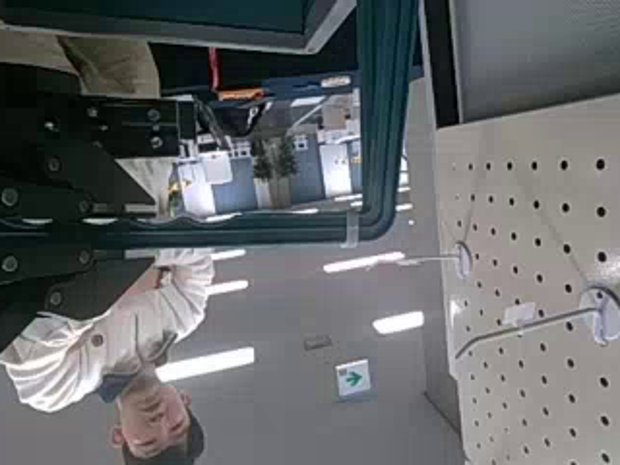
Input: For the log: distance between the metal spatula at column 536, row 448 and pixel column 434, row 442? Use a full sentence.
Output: I'd need a view that shows the metal spatula, and this one doesn't.
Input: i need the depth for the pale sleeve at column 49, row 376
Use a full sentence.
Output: From the lens, the pale sleeve at column 49, row 376 is about 0.86 m away.
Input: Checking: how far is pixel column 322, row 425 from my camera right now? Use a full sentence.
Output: The camera sees pixel column 322, row 425 at a depth of 2.64 m.
